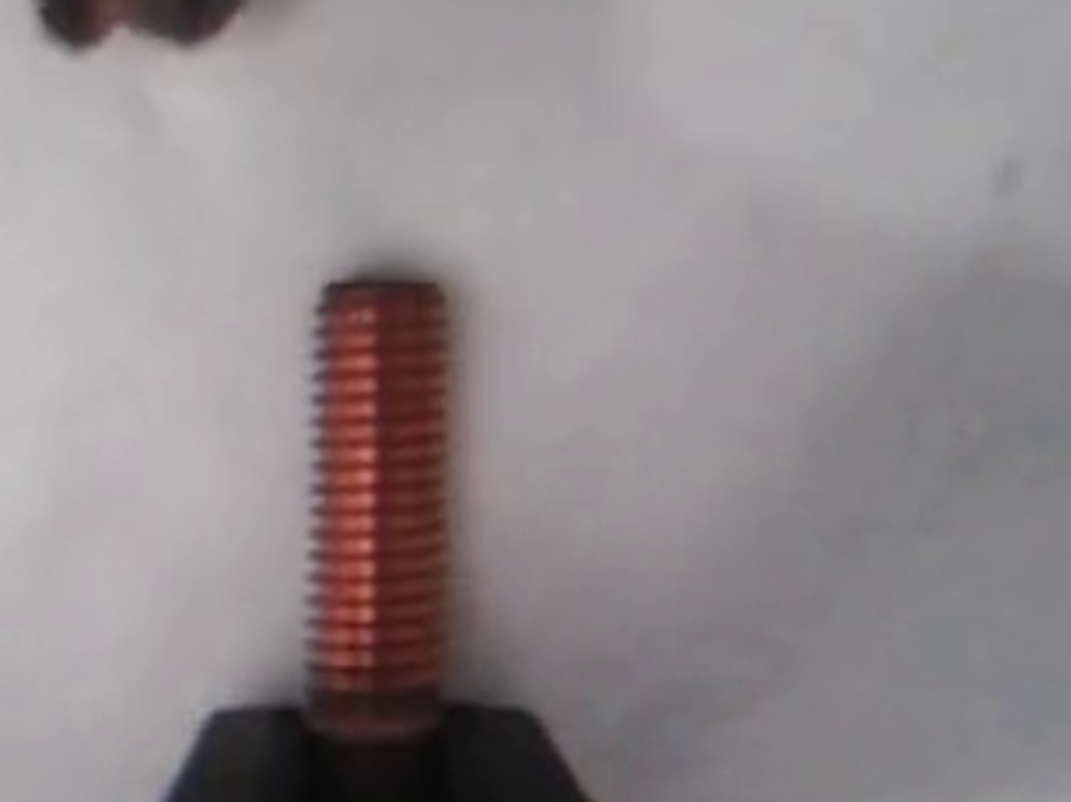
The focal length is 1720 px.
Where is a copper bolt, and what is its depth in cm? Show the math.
Position in the image: (379, 495)
Edge pixels: (377, 706), (386, 279)
Size in pixels = √((386 - 377)² + (706 - 279)²) = 427 px
Physical size ≈ 2.8 cm
Depth = focal length × physical size / size in pixels = 1720 × 2.8 / 427 = 11.3 cm
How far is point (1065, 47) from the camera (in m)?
0.109
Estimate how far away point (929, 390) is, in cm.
11.4
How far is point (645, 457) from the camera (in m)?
0.117
